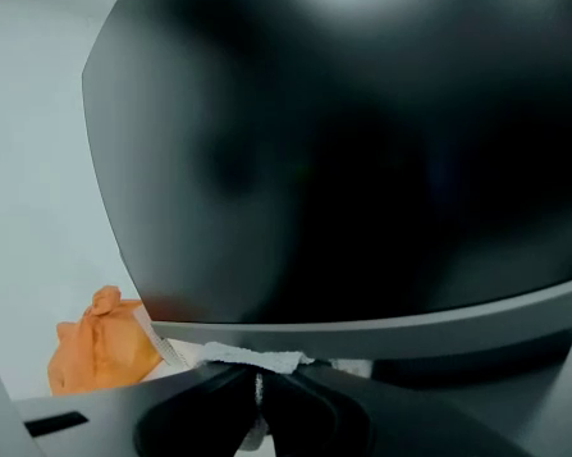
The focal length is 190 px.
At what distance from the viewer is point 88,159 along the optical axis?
550 mm

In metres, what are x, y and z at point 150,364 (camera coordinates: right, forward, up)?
(-0.253, 0.255, -0.251)

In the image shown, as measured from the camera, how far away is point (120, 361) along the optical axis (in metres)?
0.22

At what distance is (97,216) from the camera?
0.53m

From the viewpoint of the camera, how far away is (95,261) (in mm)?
475

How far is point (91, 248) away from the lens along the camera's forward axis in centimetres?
47.7

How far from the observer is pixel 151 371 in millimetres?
253

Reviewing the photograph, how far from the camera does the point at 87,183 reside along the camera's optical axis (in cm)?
52.7

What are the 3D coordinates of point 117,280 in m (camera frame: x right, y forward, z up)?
(-0.605, 0.524, -0.169)

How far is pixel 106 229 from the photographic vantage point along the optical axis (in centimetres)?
55.3

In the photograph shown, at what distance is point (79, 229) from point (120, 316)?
1.635 ft

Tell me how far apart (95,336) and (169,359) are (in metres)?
0.15
